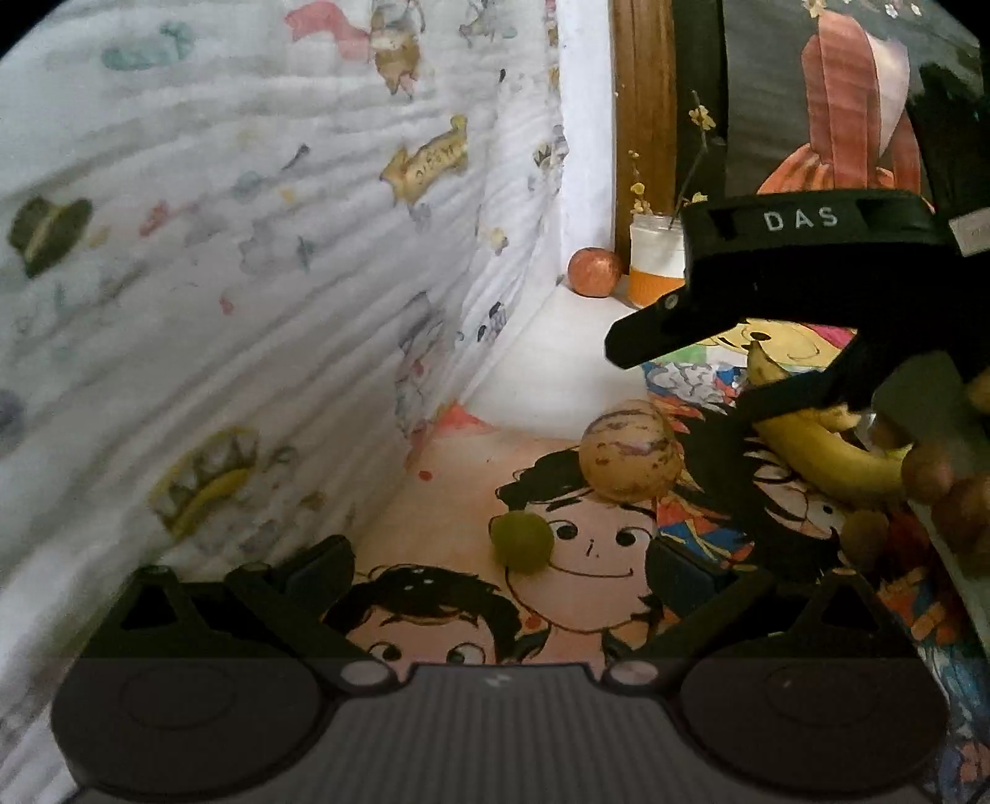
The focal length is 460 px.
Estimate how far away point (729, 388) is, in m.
0.326
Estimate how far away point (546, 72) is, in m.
0.284
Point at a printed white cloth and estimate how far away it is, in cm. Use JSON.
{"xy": [248, 279], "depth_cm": 9.2}
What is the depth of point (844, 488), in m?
0.199
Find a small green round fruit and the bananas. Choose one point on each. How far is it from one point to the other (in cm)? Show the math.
Small green round fruit: at (521, 542), depth ≈ 18.4 cm
Bananas: at (823, 446), depth ≈ 21.3 cm
Offset in the image plane ≈ 17.9 cm
Depth offset = 21.3 - 18.4 = 2.9 cm
Straight-line distance = sqrt(offset in the image plane^2 + depth offset^2) = sqrt(17.9^2 + 2.9^2) = 18.1 cm
